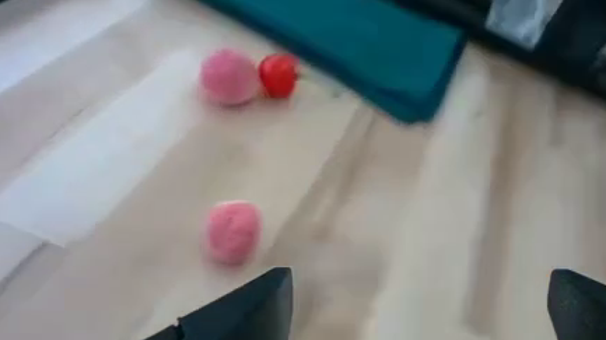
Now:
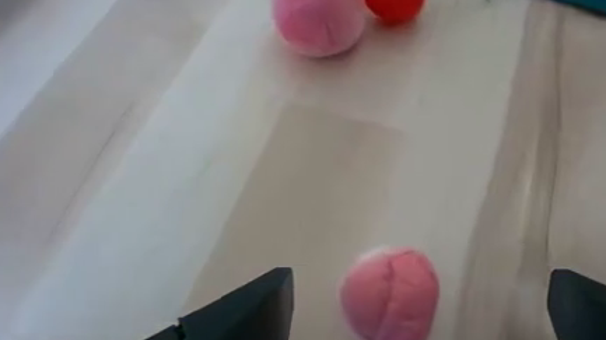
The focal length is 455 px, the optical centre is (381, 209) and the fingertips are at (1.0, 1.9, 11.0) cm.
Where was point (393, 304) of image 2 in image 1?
[232, 227]
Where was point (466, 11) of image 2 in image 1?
[320, 100]
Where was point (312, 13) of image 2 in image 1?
[225, 78]
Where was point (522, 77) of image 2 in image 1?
[342, 143]
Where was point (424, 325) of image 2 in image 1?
[247, 241]
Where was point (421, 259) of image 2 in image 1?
[253, 209]
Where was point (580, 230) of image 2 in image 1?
[349, 228]
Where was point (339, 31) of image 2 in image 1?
[239, 92]
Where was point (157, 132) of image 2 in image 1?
[106, 121]
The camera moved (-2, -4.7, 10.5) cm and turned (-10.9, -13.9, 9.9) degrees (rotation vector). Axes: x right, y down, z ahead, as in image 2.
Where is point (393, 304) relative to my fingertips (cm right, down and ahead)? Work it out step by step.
Same point in image 1: (232, 227)
Lens distortion: small
Without the rotation = (232, 227) rotated by (10.9, 13.9, -9.9) degrees = (344, 156)
Shift in y = 156 − 304 = -148 px
Pixels from centre = 156 − 209 = -53 px
Depth = (focal length × move down − pixels from centre × move ahead) ÷ shift = (455 × (-4.7) − (-53) × 10.5) ÷ (-148) = (-2138.5 − (-556.5)) ÷ (-148) = -1582 ÷ (-148) = 10.7 cm
Right of the camera = (x − centre x) × depth ÷ focal length = (393 − 381) × 10.7 ÷ 455 = 0.3 cm
Down from the camera = (y − centre y) × depth ÷ focal length = (304 − 209) × 10.7 ÷ 455 = 2.2 cm
From the fingertips = (right, down, depth) − fingertips = (0.3, 2.2, 10.7) − (1.0, 1.9, 11.0) = (-0.7, 0.3, -0.3) cm
Would the fingertips close on that exact spot? yes
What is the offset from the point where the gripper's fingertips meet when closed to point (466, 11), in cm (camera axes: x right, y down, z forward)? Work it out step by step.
Same point in image 1: (320, 100)
Lens distortion: small
Without the rotation = (320, 100) rotated by (10.9, 13.9, -9.9) degrees = (404, 8)
Shift in x = 404 − 466 = -62 px
Pixels from centre = 404 − 381 = 23 px
Depth = (focal length × move right − pixels from centre × move ahead) ÷ shift = (455 × (-2) − 23 × 10.5) ÷ (-62) = (-910 − 241.5) ÷ (-62) = -1151.5 ÷ (-62) = 18.6 cm
Right of the camera = (x − centre x) × depth ÷ focal length = (466 − 381) × 18.6 ÷ 455 = 3.5 cm
Down from the camera = (y − centre y) × depth ÷ focal length = (11 − 209) × 18.6 ÷ 455 = -8.1 cm
From the fingertips = (right, down, depth) − fingertips = (3.5, -8.1, 18.6) − (1.0, 1.9, 11.0) = (2.5, -10.0, 7.6) cm
Would the fingertips close on that exact spot? no
